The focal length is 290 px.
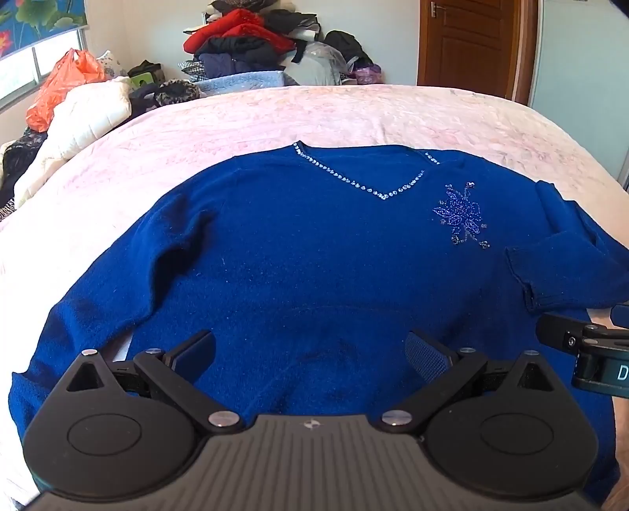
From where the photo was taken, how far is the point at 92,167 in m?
0.467

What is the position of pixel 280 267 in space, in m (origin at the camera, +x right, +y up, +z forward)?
(-0.027, -0.005, 0.247)

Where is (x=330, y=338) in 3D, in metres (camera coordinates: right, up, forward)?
(0.013, -0.053, 0.197)

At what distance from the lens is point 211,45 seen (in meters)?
1.386

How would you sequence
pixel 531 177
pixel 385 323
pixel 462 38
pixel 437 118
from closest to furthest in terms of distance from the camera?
pixel 385 323, pixel 531 177, pixel 437 118, pixel 462 38

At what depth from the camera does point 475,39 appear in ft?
5.286

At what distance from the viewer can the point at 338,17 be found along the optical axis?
1.710 metres

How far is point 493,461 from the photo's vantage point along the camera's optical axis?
0.131 ft

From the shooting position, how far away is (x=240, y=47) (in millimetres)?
1370

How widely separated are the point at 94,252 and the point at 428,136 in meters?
0.518

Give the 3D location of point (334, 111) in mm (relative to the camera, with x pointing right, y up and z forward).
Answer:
(44, 298, 530)

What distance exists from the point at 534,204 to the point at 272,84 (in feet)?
2.943

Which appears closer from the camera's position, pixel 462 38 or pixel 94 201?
pixel 94 201

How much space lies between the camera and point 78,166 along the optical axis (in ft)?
1.610

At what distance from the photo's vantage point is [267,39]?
1.432 metres

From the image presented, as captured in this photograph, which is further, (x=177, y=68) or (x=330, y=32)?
(x=177, y=68)

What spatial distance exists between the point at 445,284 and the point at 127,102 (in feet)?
2.932

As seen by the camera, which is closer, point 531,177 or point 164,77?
point 531,177

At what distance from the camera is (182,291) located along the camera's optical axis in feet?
0.762

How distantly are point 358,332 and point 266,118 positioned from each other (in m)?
0.470

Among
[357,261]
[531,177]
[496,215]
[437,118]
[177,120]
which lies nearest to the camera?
[357,261]

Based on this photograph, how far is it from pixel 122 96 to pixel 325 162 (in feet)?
2.334

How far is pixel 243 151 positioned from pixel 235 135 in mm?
80
